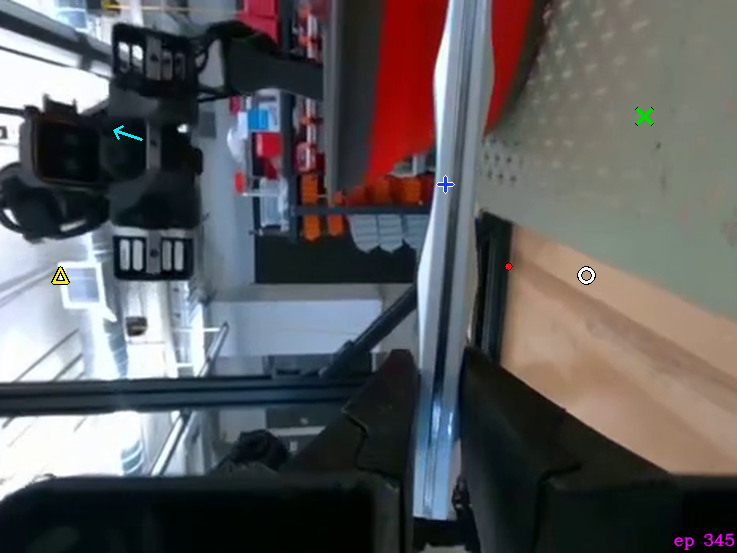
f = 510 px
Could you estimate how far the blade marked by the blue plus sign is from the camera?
0.090m
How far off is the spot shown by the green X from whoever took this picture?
0.137m
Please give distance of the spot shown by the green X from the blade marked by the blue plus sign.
0.083m
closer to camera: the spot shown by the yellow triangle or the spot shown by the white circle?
the spot shown by the white circle
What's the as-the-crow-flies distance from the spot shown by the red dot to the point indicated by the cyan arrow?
0.459m
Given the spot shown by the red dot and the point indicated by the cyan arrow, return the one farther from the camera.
the spot shown by the red dot
